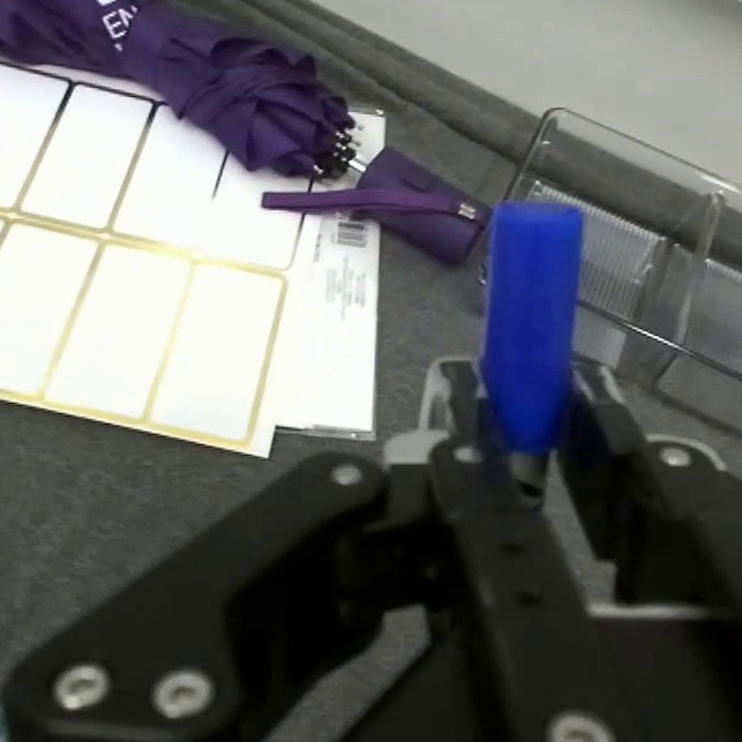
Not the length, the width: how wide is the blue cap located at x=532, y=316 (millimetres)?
17 mm
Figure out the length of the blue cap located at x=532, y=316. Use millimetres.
47 mm
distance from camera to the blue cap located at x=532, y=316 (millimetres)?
156 mm
